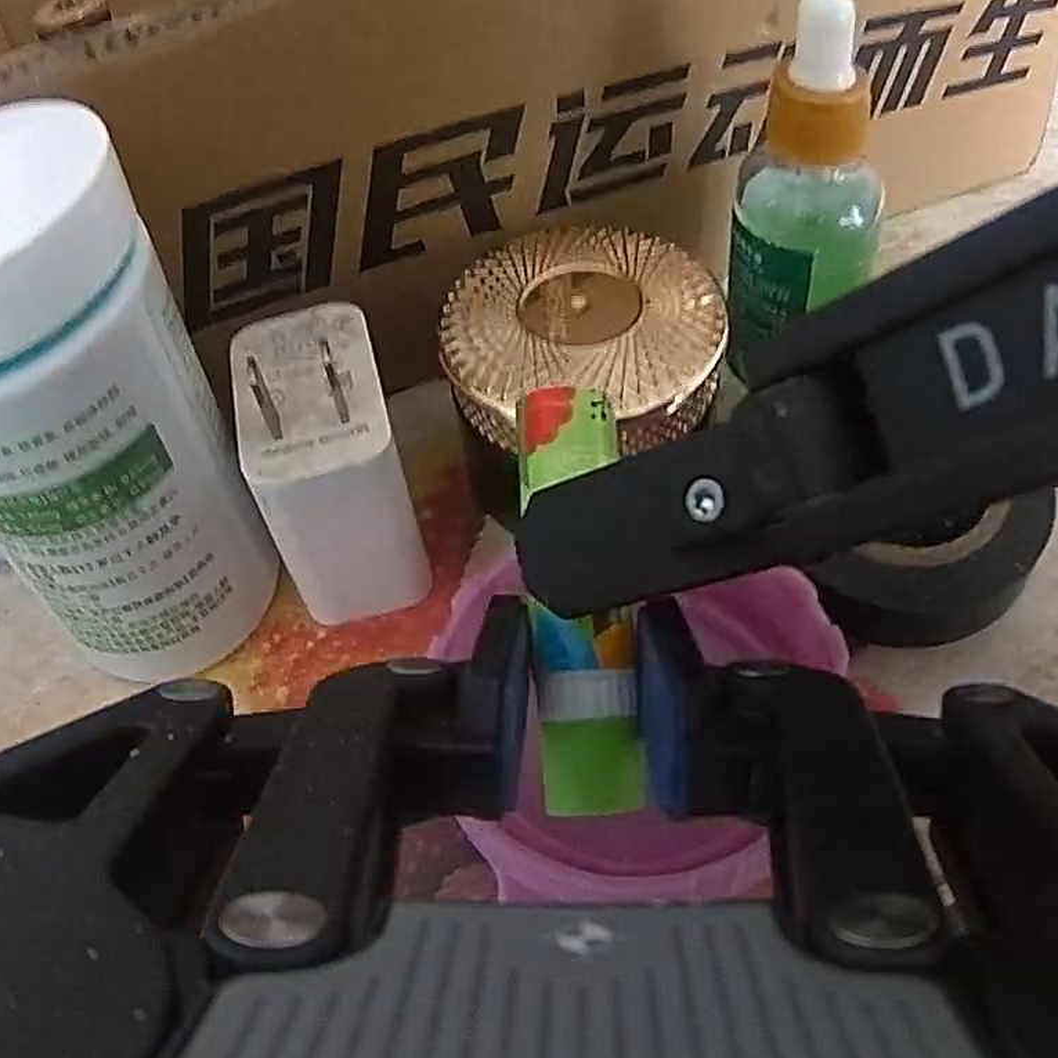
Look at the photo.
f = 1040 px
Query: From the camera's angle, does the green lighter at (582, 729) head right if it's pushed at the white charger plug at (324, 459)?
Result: No
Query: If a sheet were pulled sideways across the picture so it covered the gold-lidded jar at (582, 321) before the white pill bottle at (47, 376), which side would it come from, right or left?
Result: Right
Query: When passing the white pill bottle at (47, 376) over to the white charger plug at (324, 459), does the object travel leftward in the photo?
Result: No
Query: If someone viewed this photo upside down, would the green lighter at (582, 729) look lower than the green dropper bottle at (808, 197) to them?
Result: No
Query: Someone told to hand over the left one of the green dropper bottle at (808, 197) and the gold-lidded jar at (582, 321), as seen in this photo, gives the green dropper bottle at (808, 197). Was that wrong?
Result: Yes
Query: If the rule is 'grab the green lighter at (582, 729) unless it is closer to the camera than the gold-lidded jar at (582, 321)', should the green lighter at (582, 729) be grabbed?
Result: No
